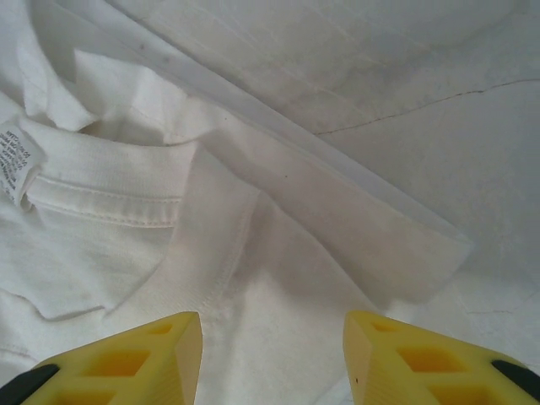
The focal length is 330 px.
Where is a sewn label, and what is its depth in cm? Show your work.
Location: (18, 169)
Opposite edges: (22, 130), (22, 197)
Span in the image = 197 - 130 = 67 px
Real span ≈ 2.5 cm
Depth = focal length × real span / span in the image = 330 × 2.5 / 67 = 12.3 cm
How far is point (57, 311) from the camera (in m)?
0.131
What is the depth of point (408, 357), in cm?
7.0
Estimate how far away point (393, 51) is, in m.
0.108
